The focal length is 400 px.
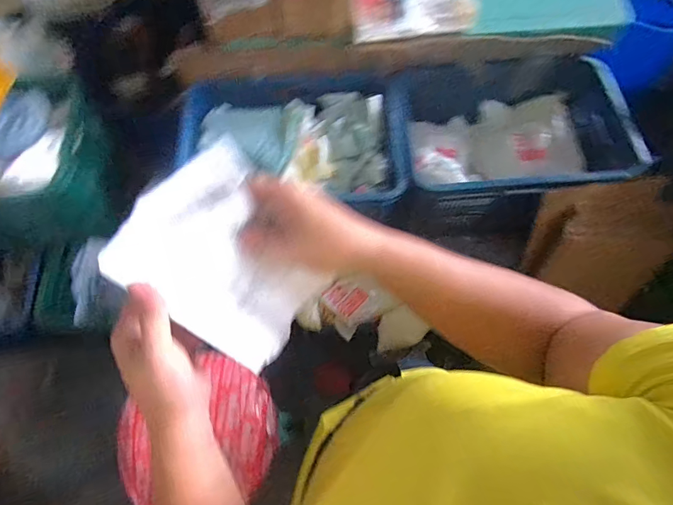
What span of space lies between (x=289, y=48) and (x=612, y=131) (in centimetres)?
81.9

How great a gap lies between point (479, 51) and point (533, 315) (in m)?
0.929

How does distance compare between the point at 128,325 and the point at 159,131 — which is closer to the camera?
the point at 128,325

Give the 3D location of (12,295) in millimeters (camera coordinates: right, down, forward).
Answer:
(-1137, 150, 1320)

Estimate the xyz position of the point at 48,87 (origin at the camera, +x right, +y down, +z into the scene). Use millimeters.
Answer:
(-799, -453, 1050)

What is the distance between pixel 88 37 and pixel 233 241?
5.501ft

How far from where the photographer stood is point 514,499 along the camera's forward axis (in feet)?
0.573

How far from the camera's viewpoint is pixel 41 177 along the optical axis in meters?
0.905

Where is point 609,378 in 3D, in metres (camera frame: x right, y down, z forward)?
(0.148, 0.070, 0.228)

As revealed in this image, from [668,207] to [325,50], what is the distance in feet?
2.655

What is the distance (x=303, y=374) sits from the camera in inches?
43.40

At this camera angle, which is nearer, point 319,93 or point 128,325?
point 128,325

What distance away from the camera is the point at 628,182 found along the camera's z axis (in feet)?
2.976

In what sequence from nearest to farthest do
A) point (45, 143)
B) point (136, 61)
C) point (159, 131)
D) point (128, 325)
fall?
point (128, 325)
point (45, 143)
point (159, 131)
point (136, 61)

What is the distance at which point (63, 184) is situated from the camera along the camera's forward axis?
95.8 cm

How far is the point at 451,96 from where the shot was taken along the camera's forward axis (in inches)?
44.63

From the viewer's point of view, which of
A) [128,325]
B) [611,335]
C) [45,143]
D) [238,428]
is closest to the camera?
[128,325]

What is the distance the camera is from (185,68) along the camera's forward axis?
3.029 feet

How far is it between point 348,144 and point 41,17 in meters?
1.479

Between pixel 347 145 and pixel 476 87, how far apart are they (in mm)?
412

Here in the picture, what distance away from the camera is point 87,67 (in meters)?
1.529

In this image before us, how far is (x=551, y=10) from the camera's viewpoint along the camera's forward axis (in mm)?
1161

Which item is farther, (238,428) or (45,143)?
(45,143)
